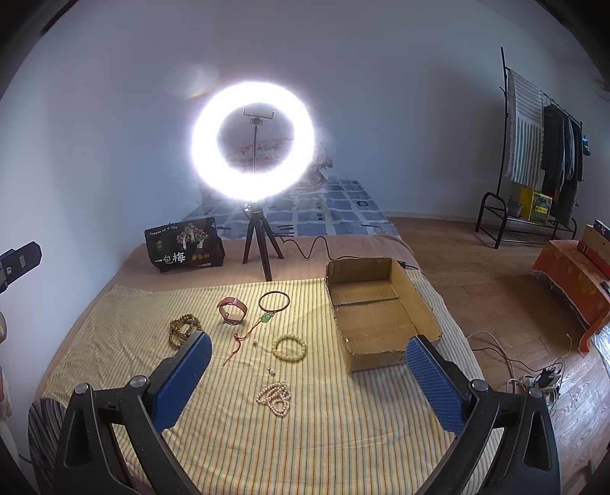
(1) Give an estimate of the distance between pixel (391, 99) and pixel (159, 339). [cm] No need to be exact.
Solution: Just about 194 centimeters.
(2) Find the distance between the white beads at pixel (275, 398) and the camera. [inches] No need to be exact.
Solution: About 13 inches.
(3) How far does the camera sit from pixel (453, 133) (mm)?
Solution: 1431 millimeters, roughly.
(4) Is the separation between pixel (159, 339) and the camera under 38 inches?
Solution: yes
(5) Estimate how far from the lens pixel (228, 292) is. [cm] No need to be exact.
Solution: Roughly 55 centimeters.
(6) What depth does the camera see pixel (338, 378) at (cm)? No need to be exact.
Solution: Looks like 35 centimeters.
